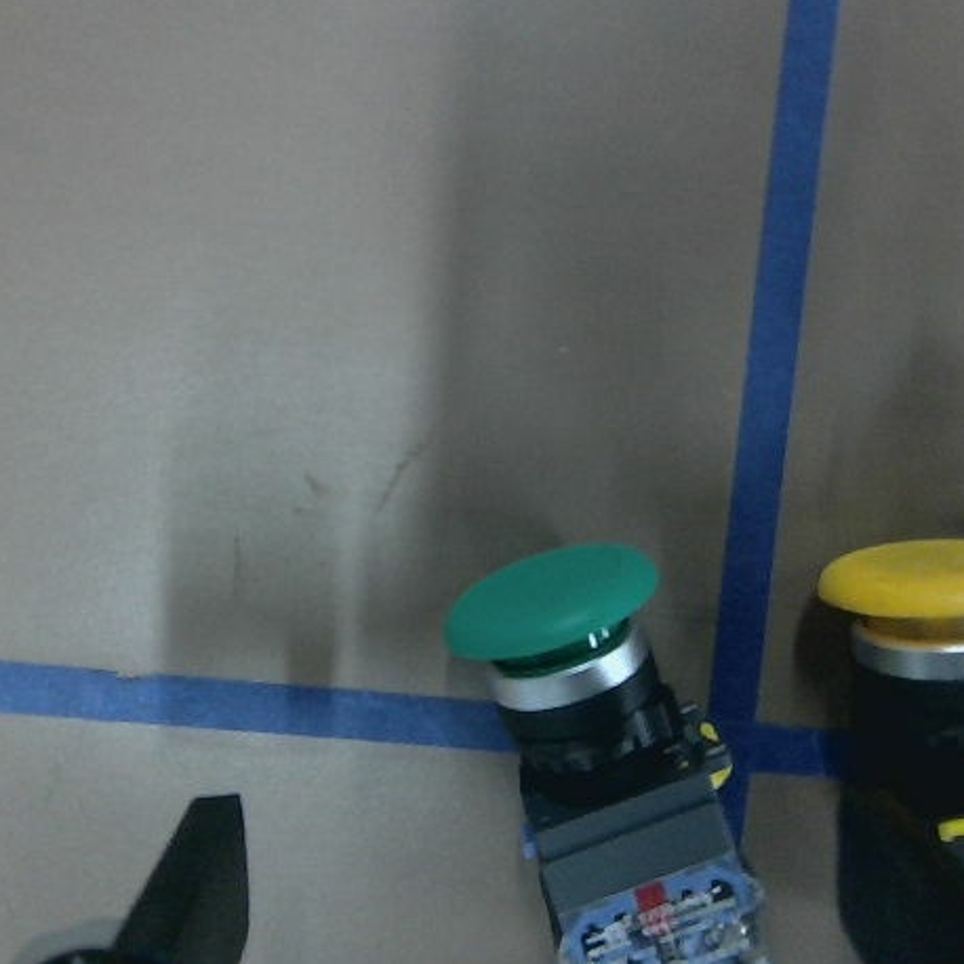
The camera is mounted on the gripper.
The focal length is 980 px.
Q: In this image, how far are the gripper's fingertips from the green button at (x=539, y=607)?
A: 0.034 m.
